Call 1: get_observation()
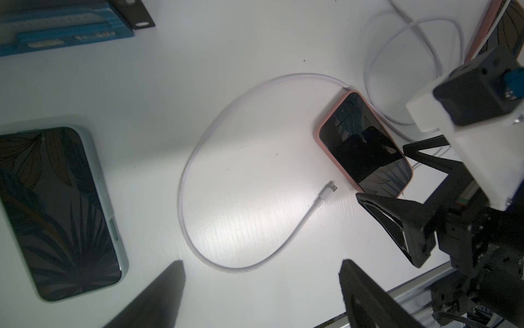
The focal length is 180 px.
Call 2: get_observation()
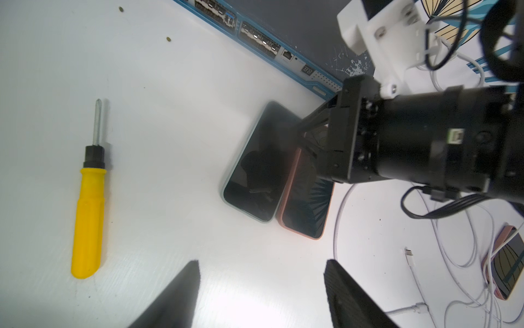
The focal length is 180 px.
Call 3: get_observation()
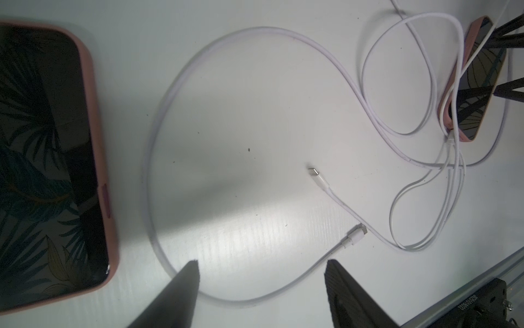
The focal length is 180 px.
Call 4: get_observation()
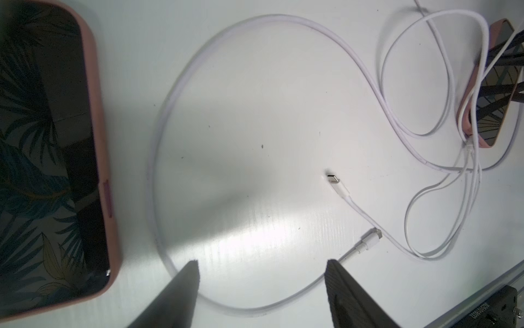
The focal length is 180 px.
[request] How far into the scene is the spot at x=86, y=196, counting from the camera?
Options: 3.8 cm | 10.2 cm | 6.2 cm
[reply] 10.2 cm
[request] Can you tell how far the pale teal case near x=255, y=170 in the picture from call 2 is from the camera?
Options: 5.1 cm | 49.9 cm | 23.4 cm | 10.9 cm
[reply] 23.4 cm
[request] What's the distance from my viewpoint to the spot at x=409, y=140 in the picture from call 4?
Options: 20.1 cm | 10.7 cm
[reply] 20.1 cm
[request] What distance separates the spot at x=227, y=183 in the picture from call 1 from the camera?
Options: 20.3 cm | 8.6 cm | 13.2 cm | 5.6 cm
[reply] 20.3 cm
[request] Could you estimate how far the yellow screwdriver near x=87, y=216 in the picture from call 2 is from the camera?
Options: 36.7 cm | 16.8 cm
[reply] 16.8 cm
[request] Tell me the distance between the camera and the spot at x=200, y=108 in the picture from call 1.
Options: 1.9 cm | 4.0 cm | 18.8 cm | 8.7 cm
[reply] 18.8 cm
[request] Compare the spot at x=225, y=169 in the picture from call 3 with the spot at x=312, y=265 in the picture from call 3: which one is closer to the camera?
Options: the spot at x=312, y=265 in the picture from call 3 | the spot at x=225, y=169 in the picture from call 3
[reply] the spot at x=225, y=169 in the picture from call 3
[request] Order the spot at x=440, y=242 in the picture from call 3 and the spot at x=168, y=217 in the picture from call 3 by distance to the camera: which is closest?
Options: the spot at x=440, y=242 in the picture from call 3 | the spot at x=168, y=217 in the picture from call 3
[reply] the spot at x=168, y=217 in the picture from call 3
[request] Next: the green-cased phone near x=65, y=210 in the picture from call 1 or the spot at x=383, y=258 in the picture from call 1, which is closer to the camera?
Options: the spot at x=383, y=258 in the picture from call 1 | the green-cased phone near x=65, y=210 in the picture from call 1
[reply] the green-cased phone near x=65, y=210 in the picture from call 1
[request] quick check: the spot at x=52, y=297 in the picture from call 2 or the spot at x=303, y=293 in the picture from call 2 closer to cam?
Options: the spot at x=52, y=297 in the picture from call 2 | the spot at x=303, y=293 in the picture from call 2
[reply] the spot at x=52, y=297 in the picture from call 2
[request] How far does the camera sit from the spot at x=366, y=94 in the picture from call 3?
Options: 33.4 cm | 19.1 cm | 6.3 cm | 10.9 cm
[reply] 19.1 cm
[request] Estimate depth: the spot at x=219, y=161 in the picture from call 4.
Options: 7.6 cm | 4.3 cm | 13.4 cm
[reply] 13.4 cm
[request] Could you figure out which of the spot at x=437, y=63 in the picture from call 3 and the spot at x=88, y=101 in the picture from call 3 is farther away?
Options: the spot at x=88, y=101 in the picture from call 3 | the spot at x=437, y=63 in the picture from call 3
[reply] the spot at x=437, y=63 in the picture from call 3
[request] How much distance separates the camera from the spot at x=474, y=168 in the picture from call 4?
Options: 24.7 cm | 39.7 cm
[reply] 24.7 cm
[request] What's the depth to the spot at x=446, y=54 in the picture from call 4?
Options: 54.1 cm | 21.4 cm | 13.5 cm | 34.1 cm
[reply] 21.4 cm
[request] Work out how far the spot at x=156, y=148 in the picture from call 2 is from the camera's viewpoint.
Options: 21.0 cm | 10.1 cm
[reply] 21.0 cm
